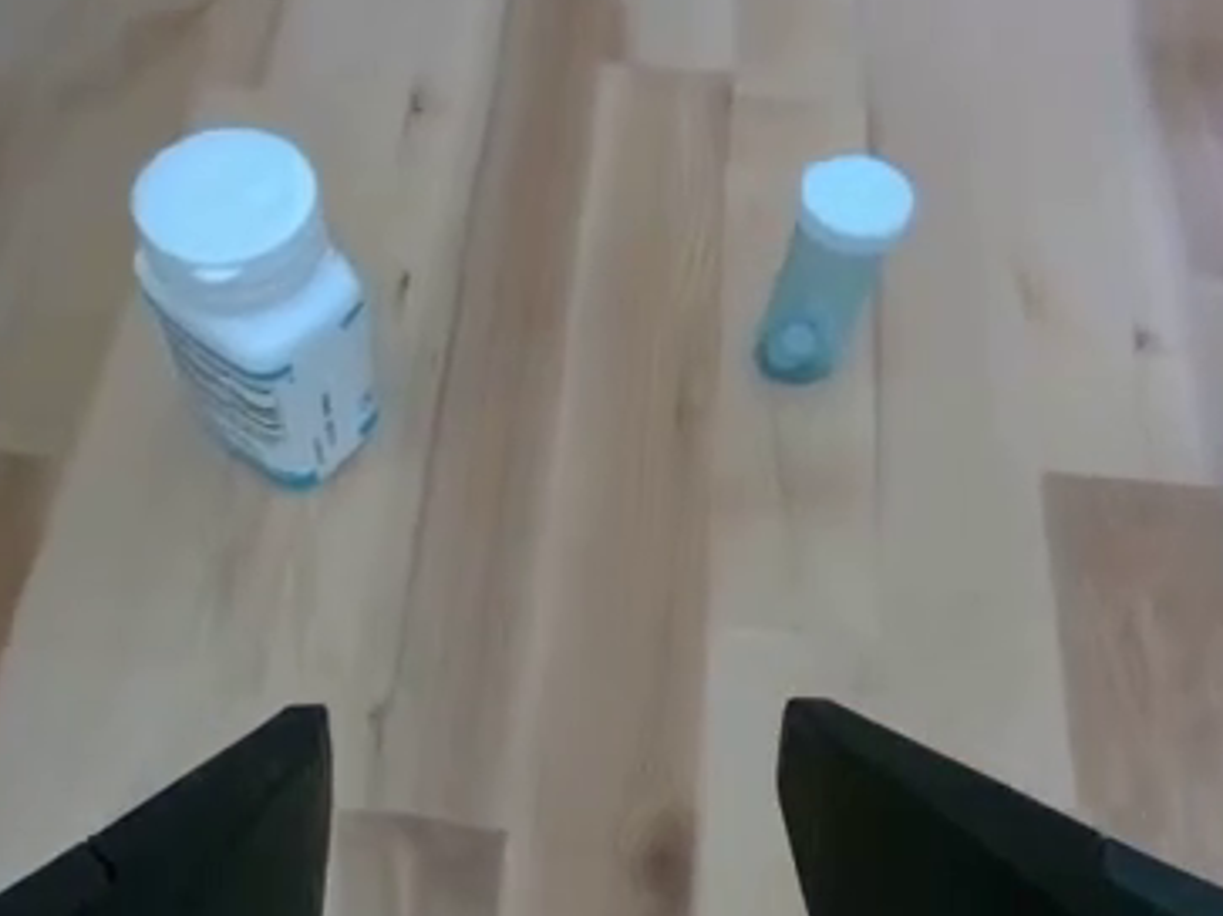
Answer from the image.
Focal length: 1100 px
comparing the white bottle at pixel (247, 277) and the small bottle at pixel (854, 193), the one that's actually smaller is the small bottle.
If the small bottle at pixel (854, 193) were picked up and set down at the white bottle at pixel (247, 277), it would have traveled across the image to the left.
